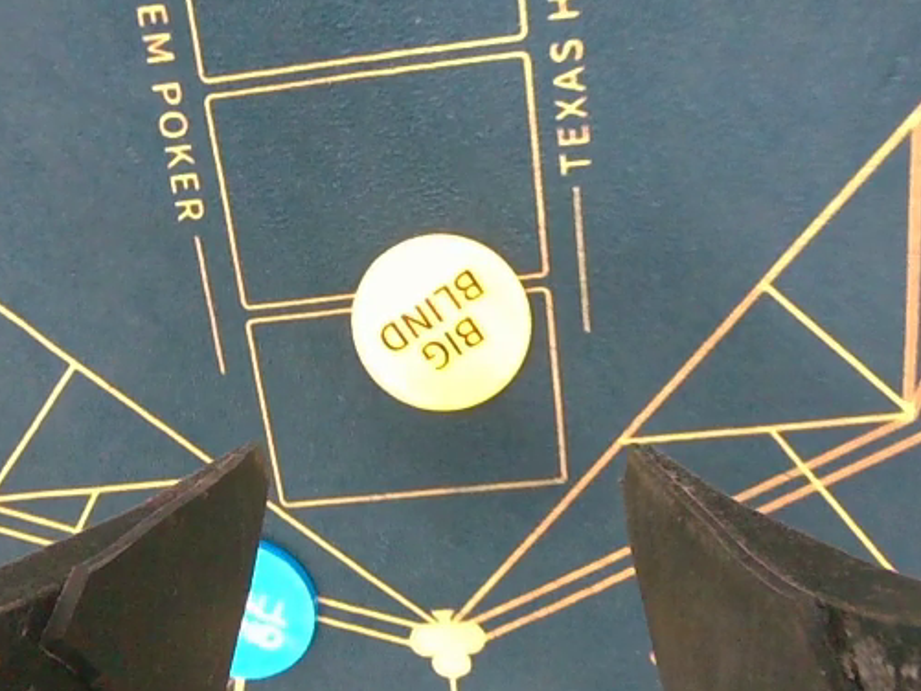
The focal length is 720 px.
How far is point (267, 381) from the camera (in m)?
0.216
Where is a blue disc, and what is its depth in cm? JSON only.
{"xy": [278, 622], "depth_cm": 23.1}
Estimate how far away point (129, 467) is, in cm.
22.6
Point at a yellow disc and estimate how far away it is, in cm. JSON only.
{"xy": [442, 307], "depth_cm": 20.3}
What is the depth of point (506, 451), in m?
0.219
